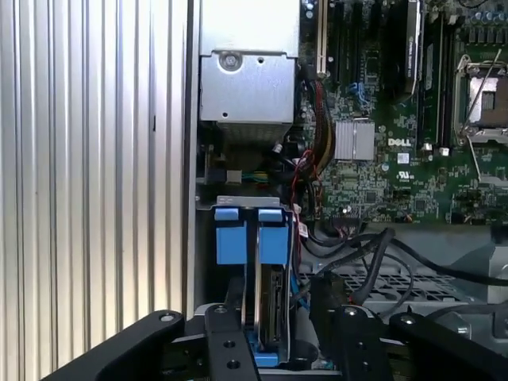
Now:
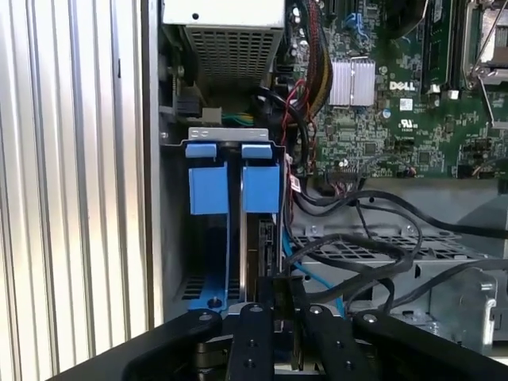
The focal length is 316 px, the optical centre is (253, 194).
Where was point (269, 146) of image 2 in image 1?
[280, 211]
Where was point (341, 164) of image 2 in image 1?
[345, 211]
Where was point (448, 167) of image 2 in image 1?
[443, 214]
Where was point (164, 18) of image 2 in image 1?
[202, 116]
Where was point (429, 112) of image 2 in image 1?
[424, 165]
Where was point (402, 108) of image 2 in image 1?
[399, 161]
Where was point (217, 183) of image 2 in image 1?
[238, 239]
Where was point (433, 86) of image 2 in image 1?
[426, 144]
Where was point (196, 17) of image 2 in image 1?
[225, 115]
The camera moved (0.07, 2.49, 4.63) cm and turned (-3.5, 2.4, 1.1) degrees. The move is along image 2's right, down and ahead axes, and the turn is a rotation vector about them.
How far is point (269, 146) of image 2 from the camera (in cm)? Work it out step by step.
In image 1: (280, 211)
Lens distortion: small
Without the rotation = (280, 211) rotated by (3.5, -2.4, -1.1) degrees = (267, 191)
Parallax in y = 191 - 146 = 45 px
Pixels from centre = 191 - 194 = -3 px
Depth = (focal length * move down - pixels from centre * move ahead) / parallax = (316 * 2.49 - (-3) * 4.63) / 45 = (786.84 - (-13.89)) / 45 = 800.73 / 45 = 17.8 cm
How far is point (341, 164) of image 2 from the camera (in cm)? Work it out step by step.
In image 1: (345, 211)
Lens distortion: small
Without the rotation = (345, 211) rotated by (3.5, -2.4, -1.1) degrees = (331, 190)
Parallax in y = 190 - 164 = 26 px
Pixels from centre = 190 - 194 = -4 px
Depth = (focal length * move down - pixels from centre * move ahead) / parallax = (316 * 2.49 - (-4) * 4.63) / 26 = (786.84 - (-18.52)) / 26 = 805.36 / 26 = 31.0 cm
